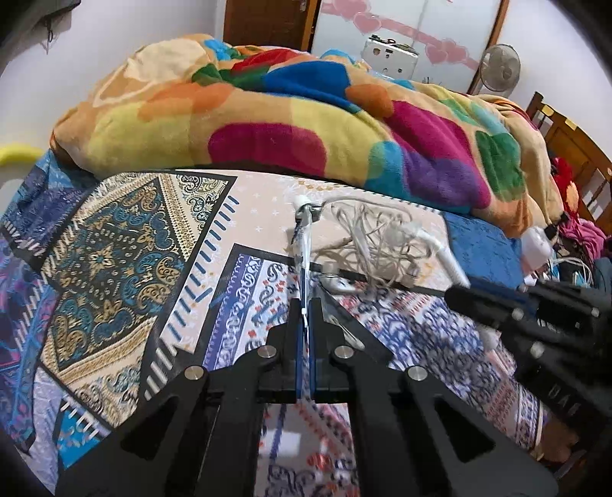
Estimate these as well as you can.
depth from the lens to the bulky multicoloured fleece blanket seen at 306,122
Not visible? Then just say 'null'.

I'd say 9.8 inches.

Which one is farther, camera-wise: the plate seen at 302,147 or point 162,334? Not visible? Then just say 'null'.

null

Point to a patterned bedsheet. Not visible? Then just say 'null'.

115,249

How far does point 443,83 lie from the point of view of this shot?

The depth is 55.4 inches.

